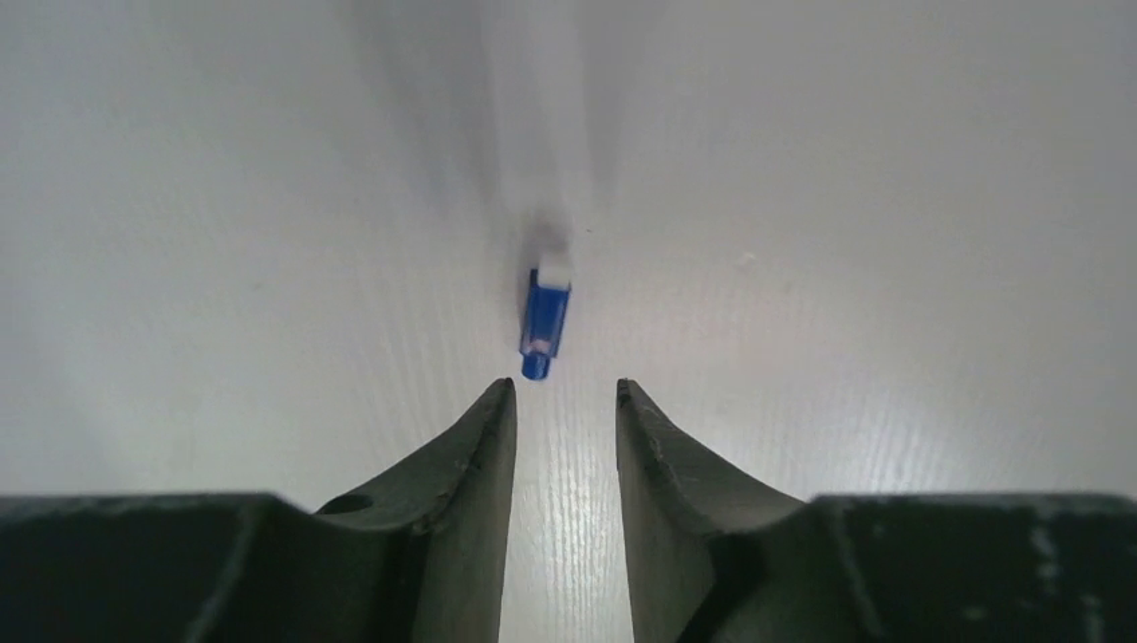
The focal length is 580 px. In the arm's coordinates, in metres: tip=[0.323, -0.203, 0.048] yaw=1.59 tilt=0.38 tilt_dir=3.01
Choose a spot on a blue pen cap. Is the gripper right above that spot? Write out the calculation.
Blue pen cap: pixel (545, 326)
Where the gripper would land: (560, 341)
Error right in the image ≈ -0.004 m
Error up in the image ≈ 0.005 m
Image right, in the arm's axes = (cos(yaw), sin(yaw)) = (cos(1.59), sin(1.59)) = (-0.019, 1.000)
Image up, in the arm's axes = (-sin(yaw), cos(yaw)) = (-1.000, -0.019)
Move = error right × image right + error up × image up = -0.004 × (-0.019, 1.000) + 0.005 × (-1.000, -0.019) = (-0.005, -0.004) m
Target = tip + move = (0.323, -0.203) + (-0.005, -0.004) = (0.318, -0.207) m
Length of the move = √((-0.005)² + (-0.004)²) = 0.006 m
Lined up (within 0.02 m)? 0.006 < 0.02, so yes
